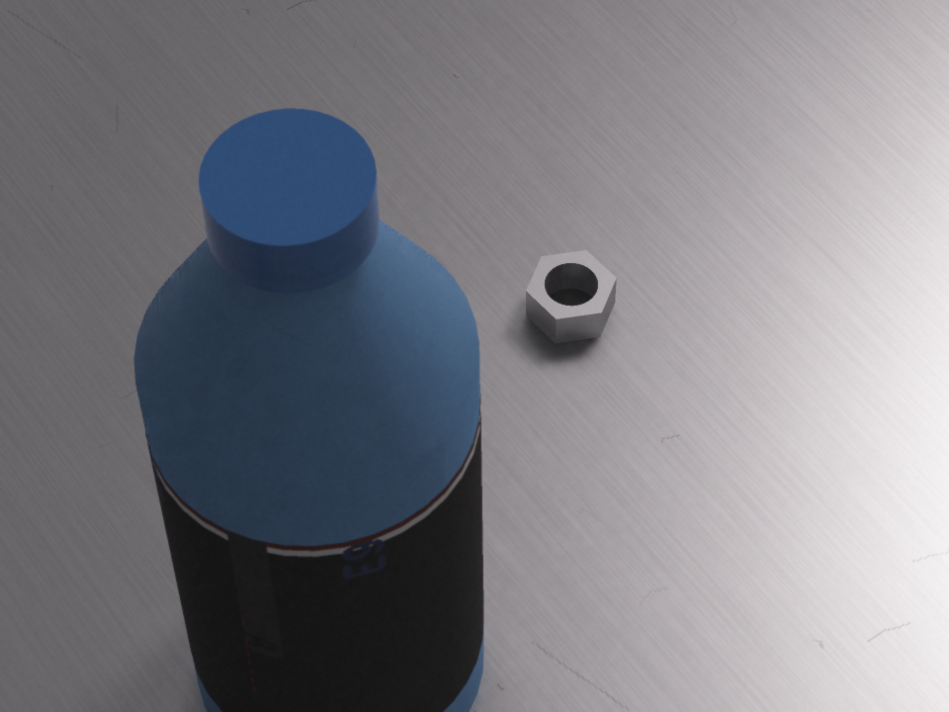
Find how much deeper point x=198, y=236 is than the bottle at x=316, y=437 in this image.
(A) 29.3 cm (B) 18.7 cm
(B)

How far is the bottle at x=316, y=437 away from the nut at x=570, y=276?
(A) 29.0 cm (B) 11.6 cm (C) 45.9 cm (D) 18.3 cm
(D)

What is the distance between the camera and the nut at x=570, y=276?
(A) 14.2 cm (B) 61.5 cm (C) 29.6 cm (D) 127.9 cm
(B)

What's the camera's distance to point x=835, y=565?
(A) 57.3 cm (B) 27.4 cm
(A)

So how far away from us is point x=182, y=603 in this picture?
(A) 14.9 cm (B) 8.0 cm (C) 27.8 cm (D) 51.9 cm
(D)

Less than 26 cm from the camera: is that where point x=361, y=341 is?
(A) No (B) Yes
(A)

the depth at point x=461, y=344?
(A) 46.0 cm (B) 72.0 cm
(A)

What depth would a depth sensor at the camera report for point x=581, y=9?
(A) 67.3 cm (B) 38.5 cm (C) 22.0 cm (D) 12.6 cm
(A)

